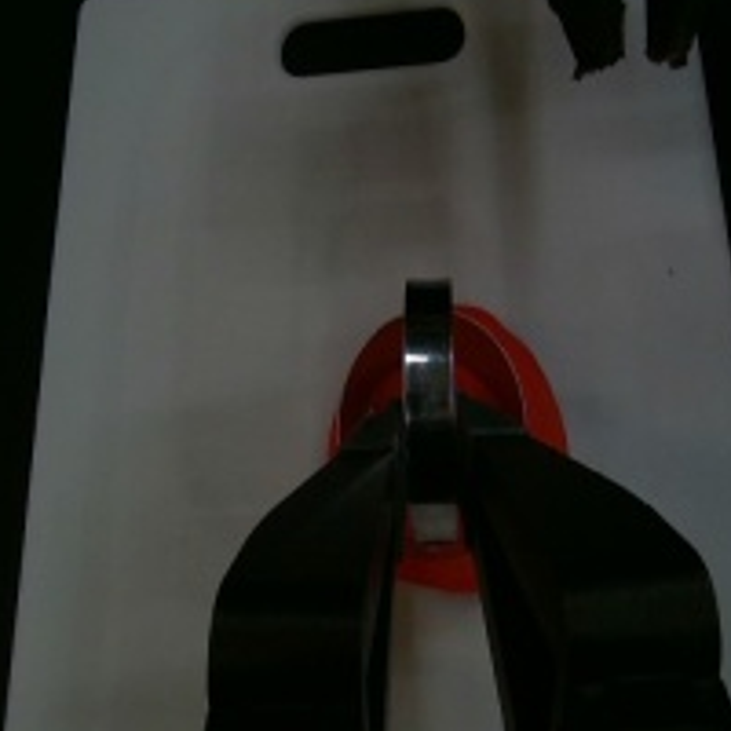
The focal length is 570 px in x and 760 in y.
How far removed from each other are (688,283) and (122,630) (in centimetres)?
22.3

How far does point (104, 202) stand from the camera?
24.2 centimetres

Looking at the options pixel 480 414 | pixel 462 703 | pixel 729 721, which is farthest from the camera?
pixel 462 703

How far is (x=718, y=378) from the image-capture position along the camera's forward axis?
194 mm

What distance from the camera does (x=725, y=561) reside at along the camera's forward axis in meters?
0.183

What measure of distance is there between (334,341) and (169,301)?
0.068 meters

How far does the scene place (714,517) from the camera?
0.186 metres

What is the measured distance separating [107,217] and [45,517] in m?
0.092

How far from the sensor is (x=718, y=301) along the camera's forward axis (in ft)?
0.654

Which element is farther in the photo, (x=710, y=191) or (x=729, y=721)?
(x=710, y=191)

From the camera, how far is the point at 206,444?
21.5 cm

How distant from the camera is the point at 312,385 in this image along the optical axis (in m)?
0.214

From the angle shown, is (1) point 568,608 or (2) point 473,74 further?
(2) point 473,74

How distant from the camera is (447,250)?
21.6cm

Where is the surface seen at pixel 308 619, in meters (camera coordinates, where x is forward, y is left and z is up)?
(0.072, 0.007, -0.024)

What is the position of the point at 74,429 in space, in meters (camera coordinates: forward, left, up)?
(0.223, 0.110, -0.018)

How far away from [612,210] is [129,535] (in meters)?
0.200

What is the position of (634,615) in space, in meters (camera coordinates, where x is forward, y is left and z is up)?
(0.069, -0.033, -0.023)

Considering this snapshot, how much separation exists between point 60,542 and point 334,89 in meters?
0.169

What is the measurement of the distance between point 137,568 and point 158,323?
69 millimetres

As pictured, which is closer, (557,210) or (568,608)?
(568,608)

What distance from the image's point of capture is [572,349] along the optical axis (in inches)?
7.98

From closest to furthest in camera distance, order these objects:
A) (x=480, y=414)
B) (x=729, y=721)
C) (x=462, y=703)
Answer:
(x=729, y=721), (x=480, y=414), (x=462, y=703)
